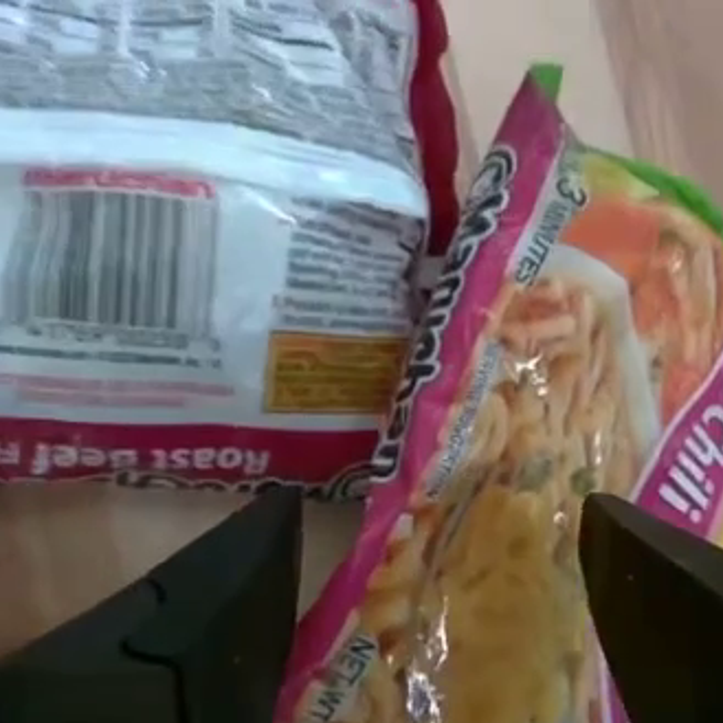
Sideways, where's the red-white packet located at 51,245 compared to the fingertips (mm)? Answer in JSON. Use signs: + is left.
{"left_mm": 60}
quick check: the green-pink plastic noodle packet located at 642,418 left or right of the tool tip
Answer in JSON.
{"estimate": "right"}
What distance along the pointing axis separates the jaws from the red-white packet located at 51,245 (mm)? Answer in JSON.
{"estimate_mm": 14}
Based on the wrist camera, what up or down move of the end effector aligns it with the red-white packet located at 51,245 (mm)? Answer in JSON. Positive means up.
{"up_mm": 40}
Moving forward 40 millimetres along where it's aimed, does the hand stay short of the green-pink plastic noodle packet located at 642,418? Answer in JSON.
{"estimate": false}
Per the end effector's camera, does it need to go up or down to point at the green-pink plastic noodle packet located at 642,418? Answer in JSON.
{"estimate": "up"}
